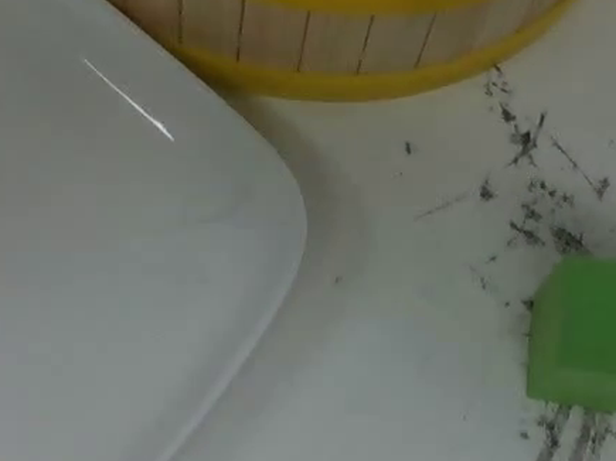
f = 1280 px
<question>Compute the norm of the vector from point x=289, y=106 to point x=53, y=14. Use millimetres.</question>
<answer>75</answer>
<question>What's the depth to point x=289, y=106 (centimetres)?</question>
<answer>40.9</answer>
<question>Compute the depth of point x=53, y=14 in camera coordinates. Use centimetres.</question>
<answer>39.8</answer>
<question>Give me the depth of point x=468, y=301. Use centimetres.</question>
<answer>38.9</answer>
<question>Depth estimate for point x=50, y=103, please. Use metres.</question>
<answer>0.393</answer>
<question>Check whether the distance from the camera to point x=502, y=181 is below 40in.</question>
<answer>yep</answer>
